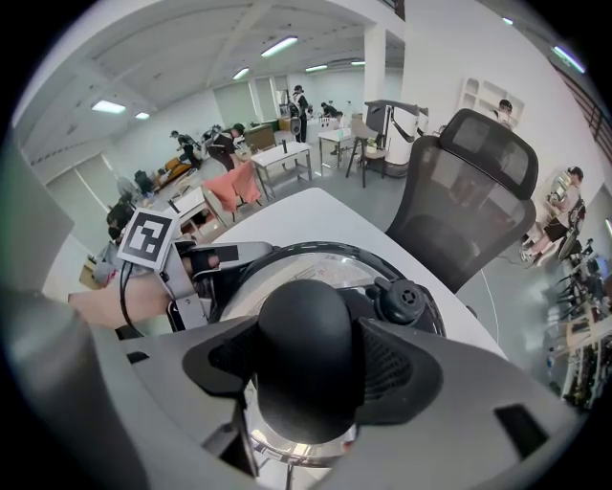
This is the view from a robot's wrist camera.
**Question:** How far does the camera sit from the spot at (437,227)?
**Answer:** Around 47.5 centimeters

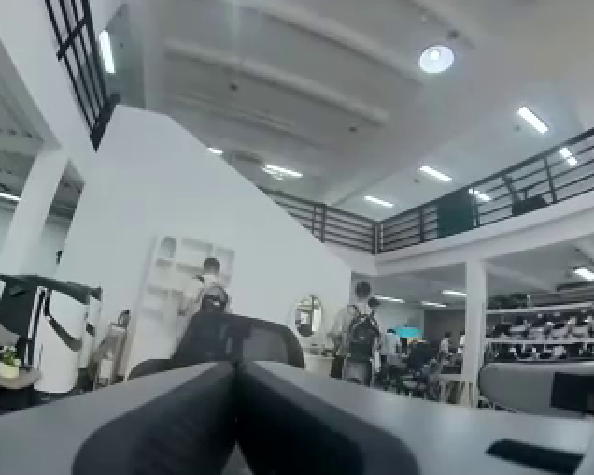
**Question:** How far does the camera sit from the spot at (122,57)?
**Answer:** Around 422.5 centimeters

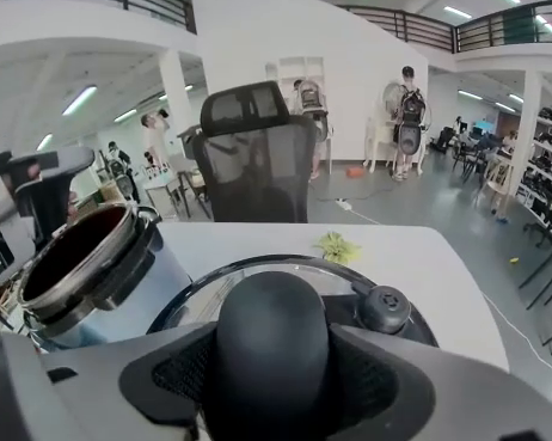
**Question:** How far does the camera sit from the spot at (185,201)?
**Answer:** Around 210.4 centimeters

